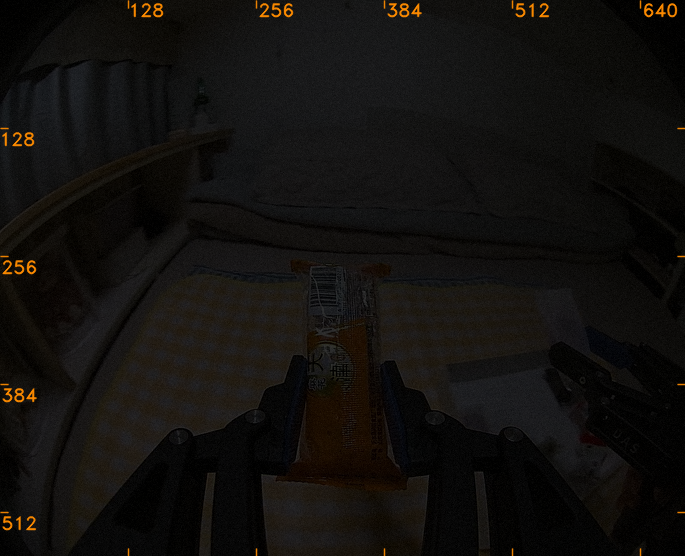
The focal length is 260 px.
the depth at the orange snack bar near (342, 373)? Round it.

4 inches.

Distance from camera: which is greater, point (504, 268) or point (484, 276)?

Point (504, 268).

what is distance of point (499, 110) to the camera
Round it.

34 inches.

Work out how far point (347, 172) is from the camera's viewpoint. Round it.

29 inches.

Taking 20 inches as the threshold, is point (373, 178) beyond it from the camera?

Yep.

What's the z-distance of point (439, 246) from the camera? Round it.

29 inches.

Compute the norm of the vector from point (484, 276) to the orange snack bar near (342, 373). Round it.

24 inches.

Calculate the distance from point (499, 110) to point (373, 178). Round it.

32 inches.

